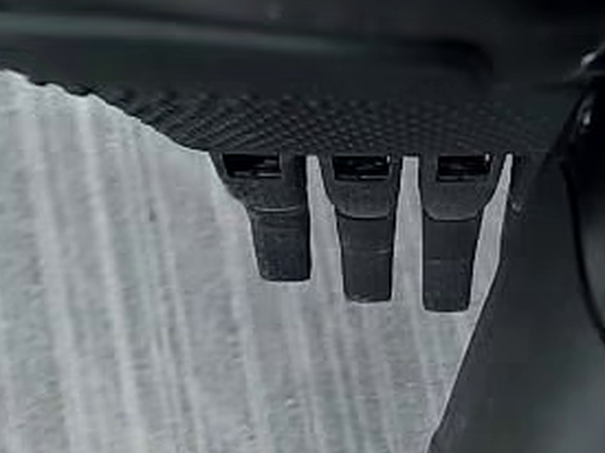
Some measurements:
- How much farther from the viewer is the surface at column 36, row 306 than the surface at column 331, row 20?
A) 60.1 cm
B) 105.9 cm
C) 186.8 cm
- A)
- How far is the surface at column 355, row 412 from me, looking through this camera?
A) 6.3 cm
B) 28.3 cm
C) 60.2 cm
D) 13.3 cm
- C)
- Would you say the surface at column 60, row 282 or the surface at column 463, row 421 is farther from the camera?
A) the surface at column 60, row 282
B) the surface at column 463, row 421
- A)
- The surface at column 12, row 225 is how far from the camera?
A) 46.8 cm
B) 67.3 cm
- B)
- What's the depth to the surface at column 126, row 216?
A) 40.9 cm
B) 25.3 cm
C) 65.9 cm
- C)
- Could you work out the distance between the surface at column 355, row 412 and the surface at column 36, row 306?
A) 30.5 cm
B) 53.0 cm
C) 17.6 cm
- A)
